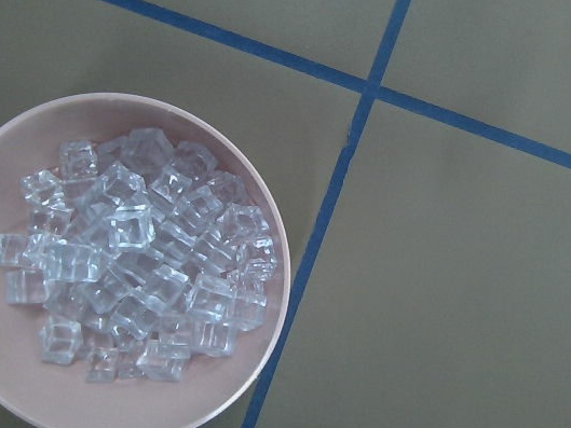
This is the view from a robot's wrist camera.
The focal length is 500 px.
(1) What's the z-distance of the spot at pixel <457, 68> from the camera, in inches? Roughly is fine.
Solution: about 14 inches
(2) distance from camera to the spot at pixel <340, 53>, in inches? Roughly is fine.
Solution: about 14 inches
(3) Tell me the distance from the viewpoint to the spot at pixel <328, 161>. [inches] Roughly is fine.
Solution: about 15 inches
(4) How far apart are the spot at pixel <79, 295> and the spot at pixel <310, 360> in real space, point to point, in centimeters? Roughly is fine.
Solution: about 17 centimeters
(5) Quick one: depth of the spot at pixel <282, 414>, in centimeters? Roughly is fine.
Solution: about 39 centimeters
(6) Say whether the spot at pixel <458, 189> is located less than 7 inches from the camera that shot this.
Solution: no
